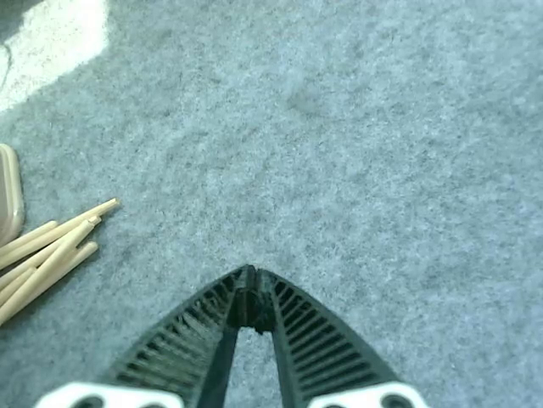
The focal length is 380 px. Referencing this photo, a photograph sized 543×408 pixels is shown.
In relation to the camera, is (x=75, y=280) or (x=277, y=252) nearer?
(x=277, y=252)

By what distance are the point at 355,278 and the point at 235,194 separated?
0.228 feet

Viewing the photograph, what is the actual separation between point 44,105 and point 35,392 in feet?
0.55

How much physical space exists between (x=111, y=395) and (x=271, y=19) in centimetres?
20.7

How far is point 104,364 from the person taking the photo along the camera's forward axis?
171mm

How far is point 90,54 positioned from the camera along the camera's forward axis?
249 millimetres

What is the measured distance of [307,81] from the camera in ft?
0.66

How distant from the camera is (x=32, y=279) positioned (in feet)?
0.61

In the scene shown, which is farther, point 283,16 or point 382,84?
point 283,16

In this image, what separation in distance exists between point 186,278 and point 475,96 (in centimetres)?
15.6

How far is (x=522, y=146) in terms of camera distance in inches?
6.34

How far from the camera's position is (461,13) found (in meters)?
0.19

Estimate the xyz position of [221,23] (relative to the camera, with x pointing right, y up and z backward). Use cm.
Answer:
(-3.6, 10.9, -23.1)

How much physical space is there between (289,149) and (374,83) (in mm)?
53

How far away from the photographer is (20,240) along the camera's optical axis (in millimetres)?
200

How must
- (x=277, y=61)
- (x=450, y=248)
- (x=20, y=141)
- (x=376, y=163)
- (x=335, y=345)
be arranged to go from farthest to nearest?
(x=20, y=141) > (x=277, y=61) > (x=376, y=163) > (x=450, y=248) > (x=335, y=345)

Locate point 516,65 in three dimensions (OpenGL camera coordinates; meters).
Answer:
(0.107, 0.064, -0.175)

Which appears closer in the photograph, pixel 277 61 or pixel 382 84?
pixel 382 84

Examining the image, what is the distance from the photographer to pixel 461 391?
136 mm

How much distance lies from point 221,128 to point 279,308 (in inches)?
4.81

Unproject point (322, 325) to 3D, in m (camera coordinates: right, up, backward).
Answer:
(0.011, -0.031, -0.099)

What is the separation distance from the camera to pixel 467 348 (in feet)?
0.46

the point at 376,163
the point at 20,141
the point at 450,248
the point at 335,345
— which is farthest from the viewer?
the point at 20,141
